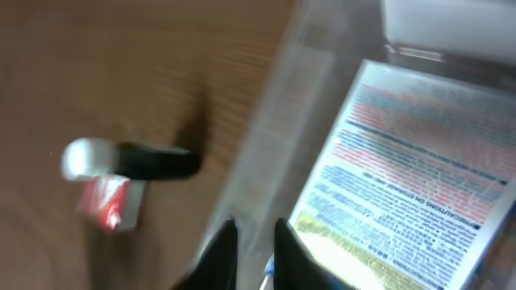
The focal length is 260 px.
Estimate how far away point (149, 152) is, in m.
0.232
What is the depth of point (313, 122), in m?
0.219
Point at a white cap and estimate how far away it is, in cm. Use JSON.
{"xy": [90, 154], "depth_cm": 19.2}
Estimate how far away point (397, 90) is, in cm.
14.3
